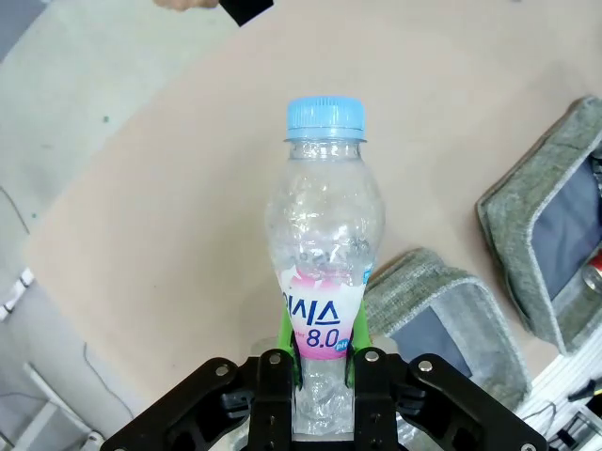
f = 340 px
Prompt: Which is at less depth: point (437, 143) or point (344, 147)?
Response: Point (344, 147) is nearer the lens.

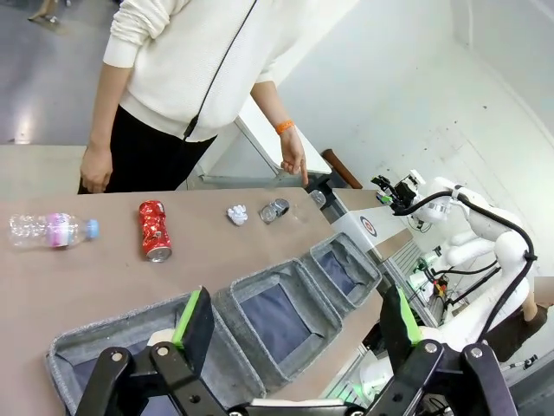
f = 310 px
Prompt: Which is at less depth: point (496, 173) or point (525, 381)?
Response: Point (525, 381) is nearer the lens.

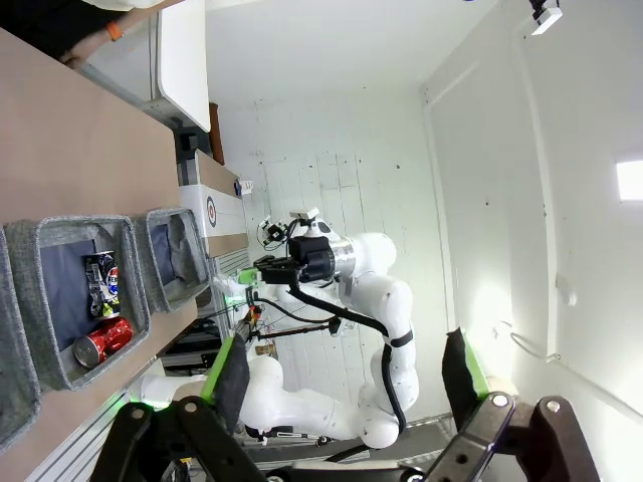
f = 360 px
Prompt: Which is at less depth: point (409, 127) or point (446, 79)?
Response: Point (446, 79) is nearer the lens.

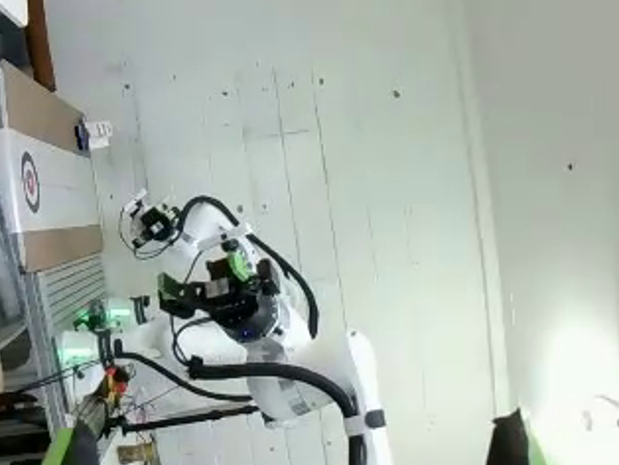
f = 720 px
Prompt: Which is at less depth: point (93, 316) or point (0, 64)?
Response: Point (0, 64) is nearer the lens.

